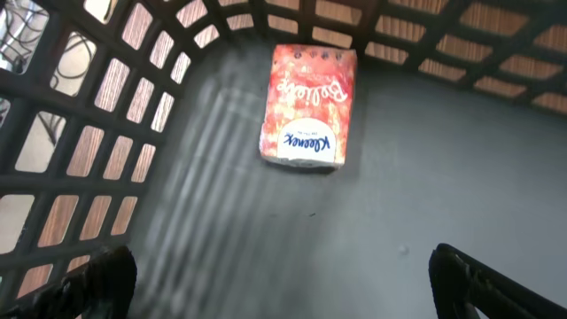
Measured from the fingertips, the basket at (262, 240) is 0.102 m away.
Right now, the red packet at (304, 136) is 0.096 m from the gripper tips.
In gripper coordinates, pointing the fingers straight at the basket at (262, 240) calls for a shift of 0.014 m left and 0.062 m down.
